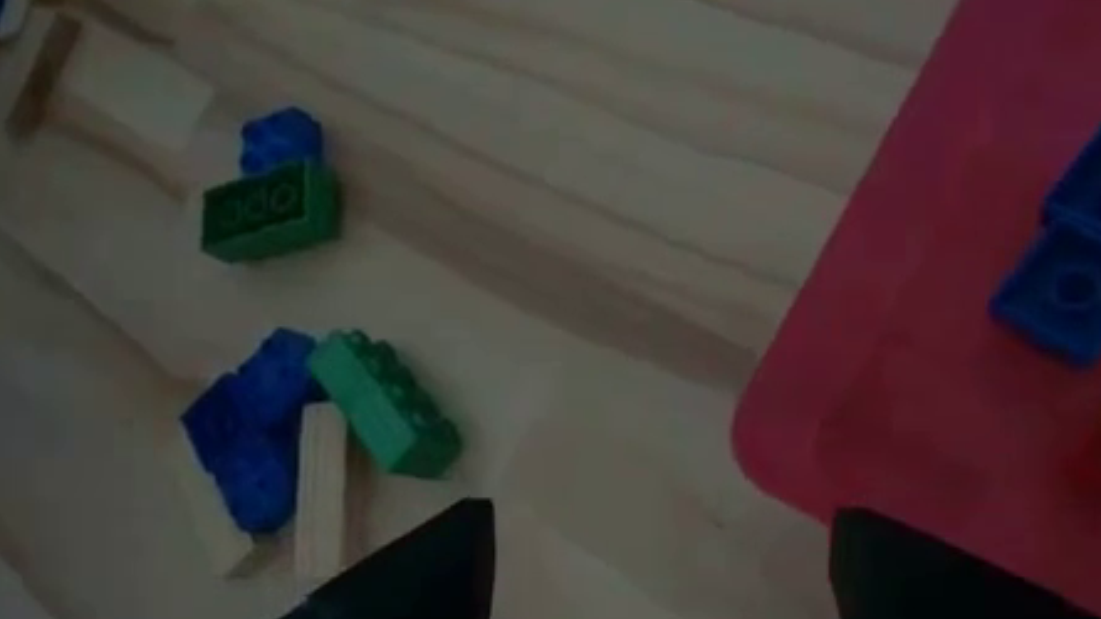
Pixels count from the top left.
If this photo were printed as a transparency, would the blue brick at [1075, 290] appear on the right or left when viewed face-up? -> right
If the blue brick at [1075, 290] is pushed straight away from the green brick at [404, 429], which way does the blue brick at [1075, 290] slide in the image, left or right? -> right
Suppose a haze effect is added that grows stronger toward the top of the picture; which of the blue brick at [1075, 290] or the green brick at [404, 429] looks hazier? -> the blue brick
